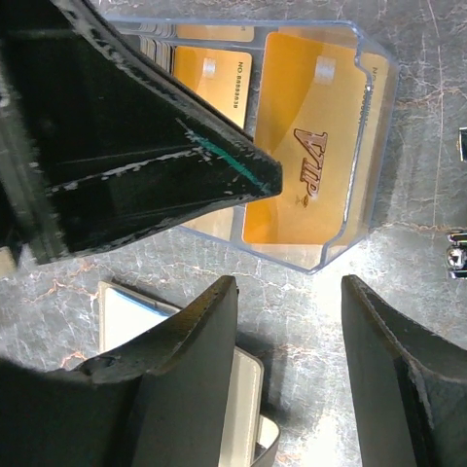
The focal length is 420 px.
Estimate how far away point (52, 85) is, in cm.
11.2
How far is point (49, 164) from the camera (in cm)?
11.8
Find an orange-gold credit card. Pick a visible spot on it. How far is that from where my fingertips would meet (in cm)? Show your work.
Where the fingertips would meet: at (289, 283), depth ~ 14.9 cm
Orange-gold credit card: at (313, 83), depth ~ 19.5 cm
Ahead = object depth - fingertip depth = 19.5 - 14.9 = 4.6 cm
Right of the fingertips ~ 1.1 cm
Down from the fingertips ~ -8.8 cm
Straight-line distance = sqrt(ahead**2 + right**2 + down**2) = sqrt(4.6**2 + 1.1**2 + (-8.8)**2) = 10.0 cm
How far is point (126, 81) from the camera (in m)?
0.120
